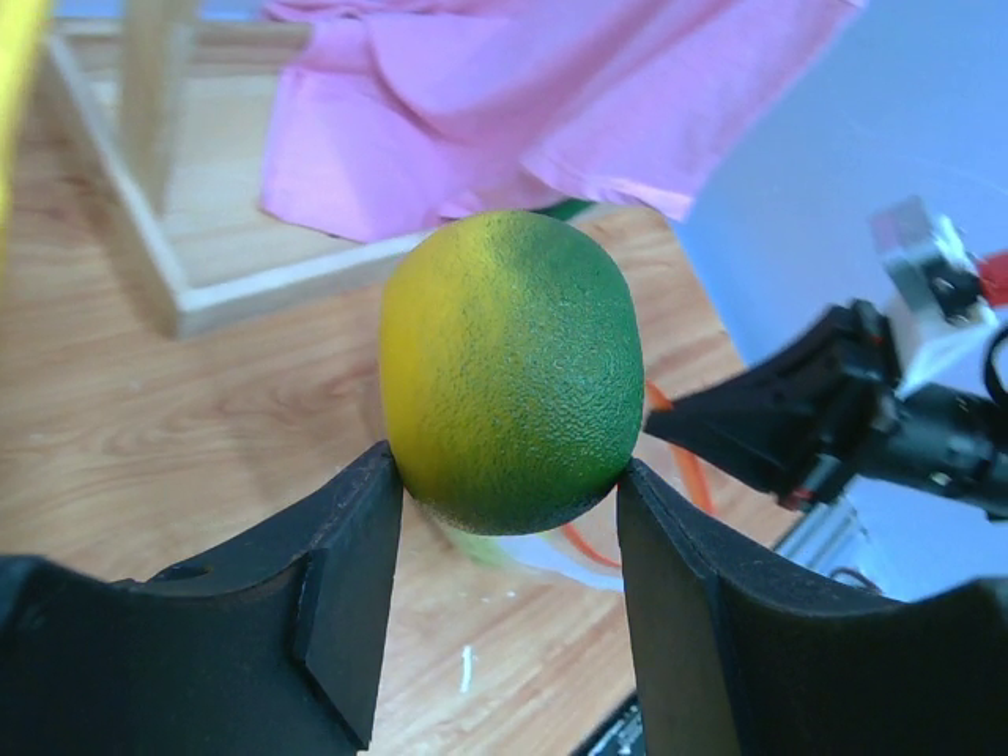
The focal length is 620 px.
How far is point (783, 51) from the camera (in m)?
0.358
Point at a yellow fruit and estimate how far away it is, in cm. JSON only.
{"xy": [512, 363], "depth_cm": 11.7}
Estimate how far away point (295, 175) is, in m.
0.547
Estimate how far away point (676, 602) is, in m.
0.091
